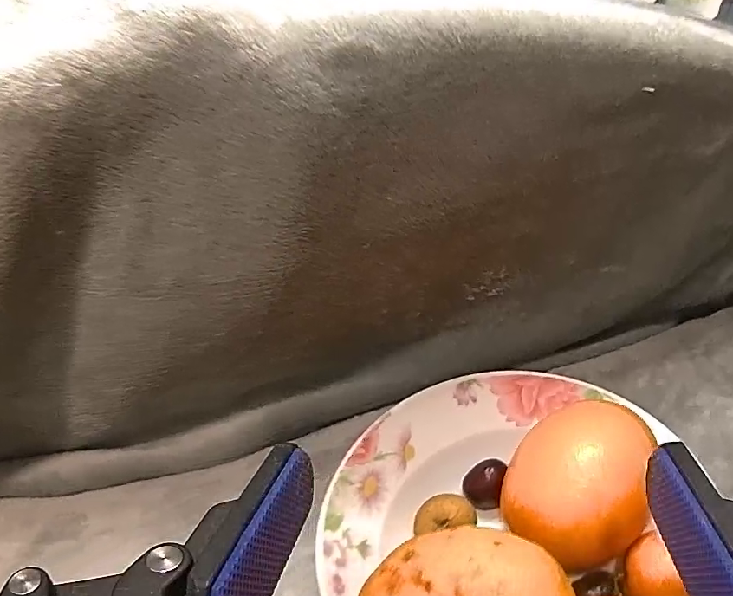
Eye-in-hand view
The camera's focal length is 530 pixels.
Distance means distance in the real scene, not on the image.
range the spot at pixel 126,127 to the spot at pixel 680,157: 24.1 centimetres
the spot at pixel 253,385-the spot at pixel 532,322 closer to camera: the spot at pixel 253,385
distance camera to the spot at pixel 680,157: 22.3 centimetres
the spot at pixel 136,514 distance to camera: 22.2 centimetres
